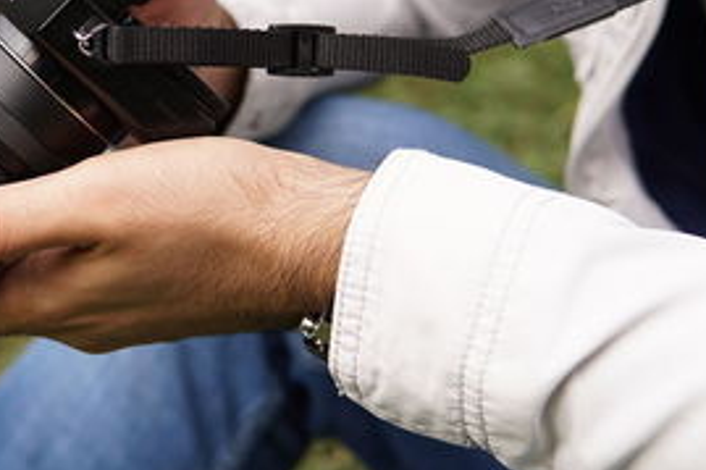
Find the distance between the jacket cuff at column 426, row 290 and the camera. (in m) -> Estimated at 0.72 m.
